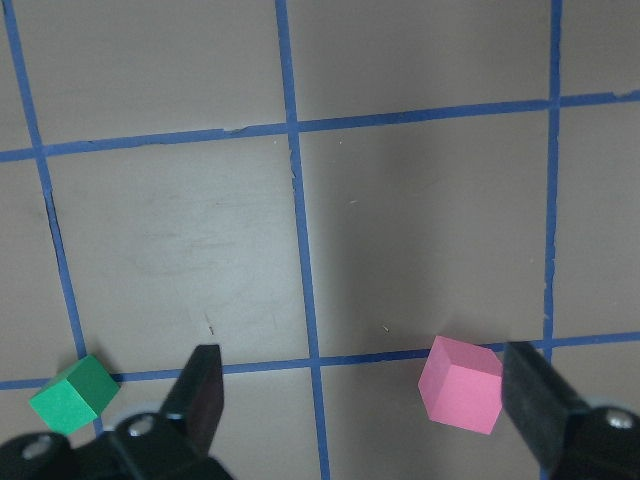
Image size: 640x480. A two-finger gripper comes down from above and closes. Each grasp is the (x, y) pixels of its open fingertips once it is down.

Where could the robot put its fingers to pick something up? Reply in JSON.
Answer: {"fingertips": [[51, 355], [106, 424]]}

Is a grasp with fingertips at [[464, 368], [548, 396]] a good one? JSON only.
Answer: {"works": false, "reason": "finger_hits_object"}

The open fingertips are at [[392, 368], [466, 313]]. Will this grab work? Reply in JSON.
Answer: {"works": false, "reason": "misses"}

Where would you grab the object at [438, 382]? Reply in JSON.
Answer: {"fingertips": [[421, 407], [498, 358]]}

